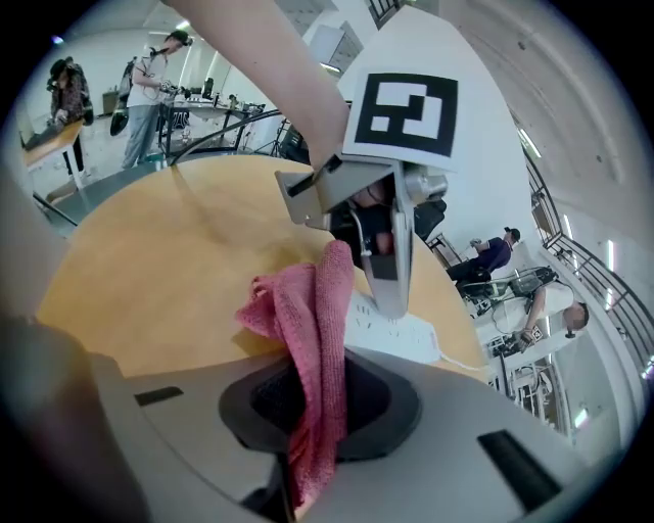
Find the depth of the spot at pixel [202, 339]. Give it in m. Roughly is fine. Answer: 0.08 meters
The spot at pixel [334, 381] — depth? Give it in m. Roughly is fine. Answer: 0.07 meters
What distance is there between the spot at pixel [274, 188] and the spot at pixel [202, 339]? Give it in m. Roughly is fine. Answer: 0.24 meters
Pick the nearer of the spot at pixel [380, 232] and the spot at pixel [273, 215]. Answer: the spot at pixel [380, 232]
